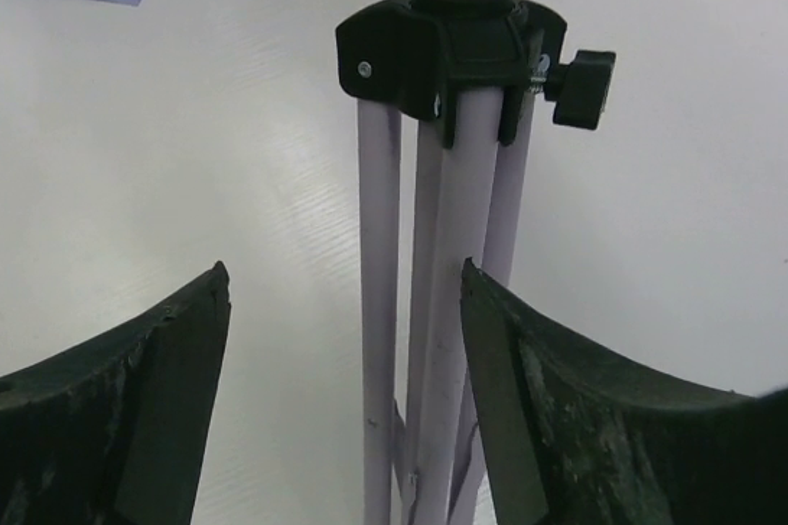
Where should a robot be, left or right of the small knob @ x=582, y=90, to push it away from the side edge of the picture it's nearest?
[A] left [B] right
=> B
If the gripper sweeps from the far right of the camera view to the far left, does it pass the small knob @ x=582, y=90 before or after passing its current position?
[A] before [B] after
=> A
